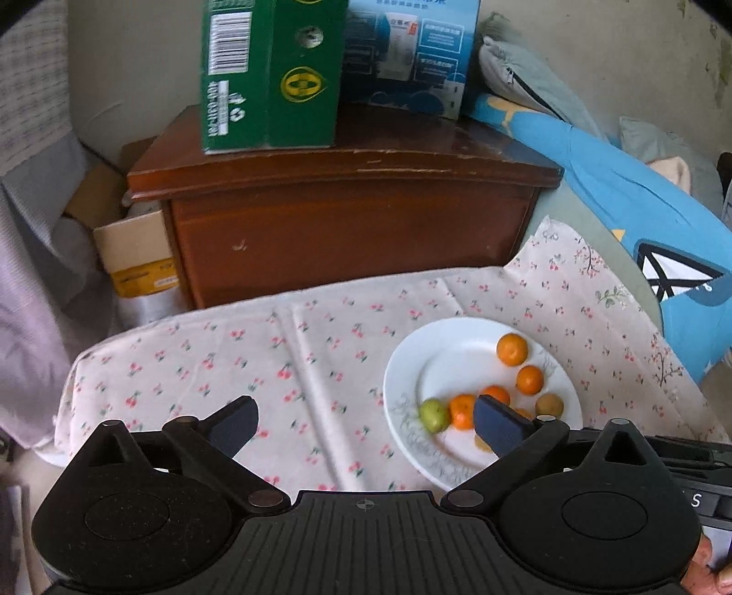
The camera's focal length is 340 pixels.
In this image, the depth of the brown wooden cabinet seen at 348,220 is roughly 34.6 cm.
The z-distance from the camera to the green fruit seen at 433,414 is 26.8 cm.
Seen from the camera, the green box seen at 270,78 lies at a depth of 21.3 cm.
